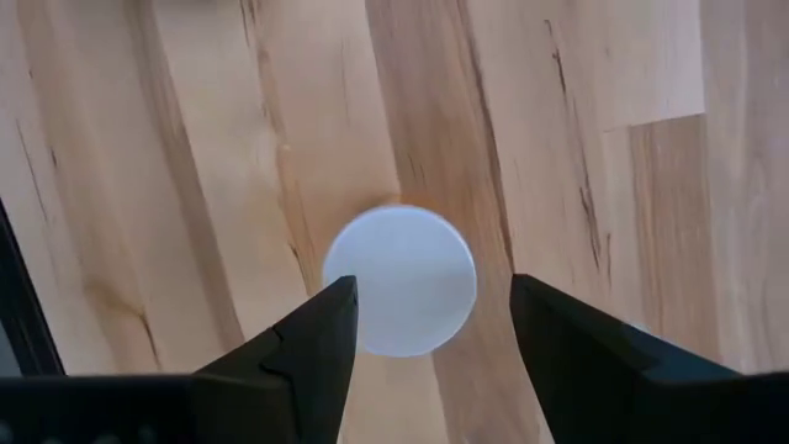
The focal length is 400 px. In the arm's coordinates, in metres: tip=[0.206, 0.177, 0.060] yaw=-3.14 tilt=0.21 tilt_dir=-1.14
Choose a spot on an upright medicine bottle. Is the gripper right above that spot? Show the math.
Upright medicine bottle: pixel (398, 280)
Going straight down, the gripper lands at: (440, 286)
Error right in the image ≈ -0.012 m
Error up in the image ≈ 0.002 m
Image right, in the arm's axes = (cos(yaw), sin(yaw)) = (cos(-3.14), sin(-3.14)) = (-1.000, -0.002)
Image up, in the arm's axes = (-sin(yaw), cos(yaw)) = (0.002, -1.000)
Move = error right * image right + error up * image up = -0.012 * (-1.000, -0.002) + 0.002 * (0.002, -1.000) = (0.012, -0.002) m
New position = tip + move = (0.206, 0.177) + (0.012, -0.002) = (0.218, 0.175) m
Distance to move = sqrt(0.012^2 + (-0.002)^2) = 0.012 m
Lined up (within 0.02 m)? 0.012 < 0.02, so yes
